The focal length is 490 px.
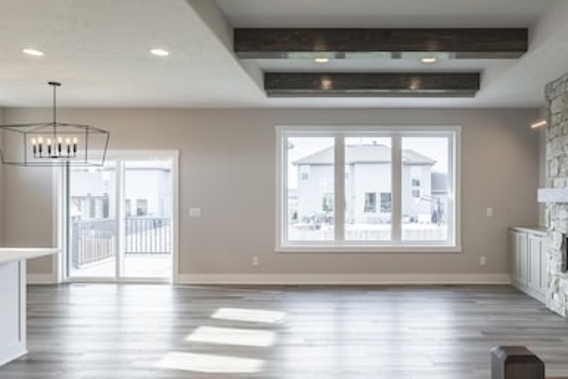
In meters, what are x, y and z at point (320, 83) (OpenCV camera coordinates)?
(0.50, -1.37, 6.39)

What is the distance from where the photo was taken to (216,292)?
704 cm

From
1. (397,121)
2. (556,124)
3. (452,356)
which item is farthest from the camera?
(397,121)

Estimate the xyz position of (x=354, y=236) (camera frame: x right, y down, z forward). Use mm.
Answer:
(1118, 736, 7555)

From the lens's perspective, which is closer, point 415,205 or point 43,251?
point 43,251

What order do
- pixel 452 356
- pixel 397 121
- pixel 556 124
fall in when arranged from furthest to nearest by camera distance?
pixel 397 121
pixel 556 124
pixel 452 356

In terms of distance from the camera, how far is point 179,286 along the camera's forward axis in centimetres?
754

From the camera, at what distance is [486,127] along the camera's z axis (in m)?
7.20

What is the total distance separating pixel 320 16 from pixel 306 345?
300 cm

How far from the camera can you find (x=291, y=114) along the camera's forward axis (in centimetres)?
765

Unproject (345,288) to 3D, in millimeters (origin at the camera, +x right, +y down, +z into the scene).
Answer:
(918, 1442, 7070)

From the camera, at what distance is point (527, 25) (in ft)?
14.6

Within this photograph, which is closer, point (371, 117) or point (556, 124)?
point (556, 124)

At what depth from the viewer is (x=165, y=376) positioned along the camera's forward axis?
3839mm

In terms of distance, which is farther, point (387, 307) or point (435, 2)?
point (387, 307)

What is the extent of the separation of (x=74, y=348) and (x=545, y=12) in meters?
5.14

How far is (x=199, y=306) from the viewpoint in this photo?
245 inches

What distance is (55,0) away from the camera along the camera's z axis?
3674 millimetres

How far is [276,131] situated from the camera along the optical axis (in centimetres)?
768

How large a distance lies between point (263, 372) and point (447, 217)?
179 inches

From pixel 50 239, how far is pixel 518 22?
7216mm

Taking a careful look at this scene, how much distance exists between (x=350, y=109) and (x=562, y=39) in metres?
3.80

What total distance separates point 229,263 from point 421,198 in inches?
123
